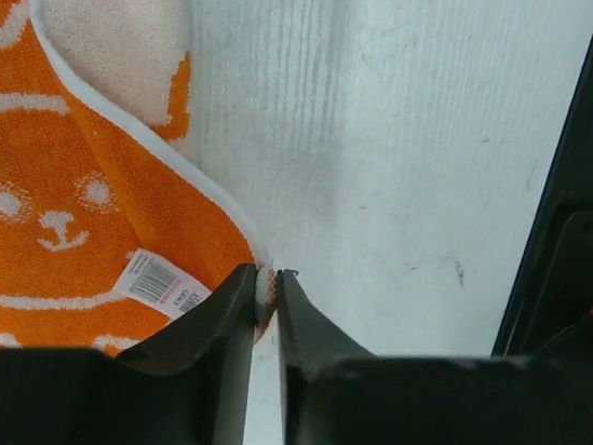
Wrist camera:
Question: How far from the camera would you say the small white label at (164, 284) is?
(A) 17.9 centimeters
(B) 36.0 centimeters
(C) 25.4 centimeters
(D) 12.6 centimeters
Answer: (A)

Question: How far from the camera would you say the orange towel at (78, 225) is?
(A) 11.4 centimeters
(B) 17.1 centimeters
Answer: (B)

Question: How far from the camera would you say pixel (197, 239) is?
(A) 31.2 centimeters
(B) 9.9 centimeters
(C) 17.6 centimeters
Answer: (C)

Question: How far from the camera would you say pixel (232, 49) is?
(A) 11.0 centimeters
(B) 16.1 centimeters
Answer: (B)

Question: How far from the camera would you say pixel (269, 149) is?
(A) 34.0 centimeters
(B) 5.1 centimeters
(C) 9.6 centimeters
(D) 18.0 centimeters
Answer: (D)

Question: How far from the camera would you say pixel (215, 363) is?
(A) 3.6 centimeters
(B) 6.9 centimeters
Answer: (B)

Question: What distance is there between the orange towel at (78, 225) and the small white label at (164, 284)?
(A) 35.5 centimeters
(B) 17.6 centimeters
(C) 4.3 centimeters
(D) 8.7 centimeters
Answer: (C)

